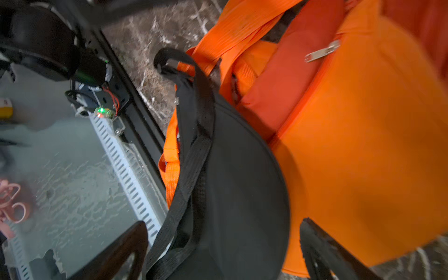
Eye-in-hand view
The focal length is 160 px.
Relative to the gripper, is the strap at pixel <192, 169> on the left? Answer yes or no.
yes
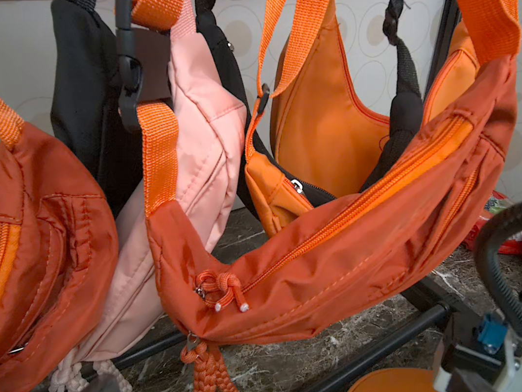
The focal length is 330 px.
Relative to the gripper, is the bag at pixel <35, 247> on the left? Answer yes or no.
yes
